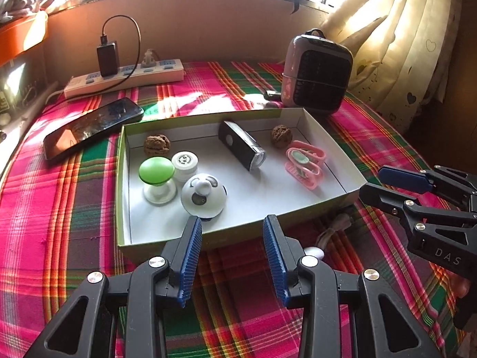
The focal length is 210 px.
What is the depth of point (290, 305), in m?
0.064
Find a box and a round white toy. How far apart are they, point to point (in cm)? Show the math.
Box: pixel (257, 193), depth ≈ 21.4 cm
Round white toy: pixel (204, 193), depth ≈ 18.1 cm
Offset in the image plane ≈ 5.0 cm
Depth offset = 21.4 - 18.1 = 3.3 cm
Distance = √(offset in the image plane² + depth offset²) = √(5.0² + 3.3²) = 6.0 cm
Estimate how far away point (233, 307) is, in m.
0.136
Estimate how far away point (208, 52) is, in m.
0.500
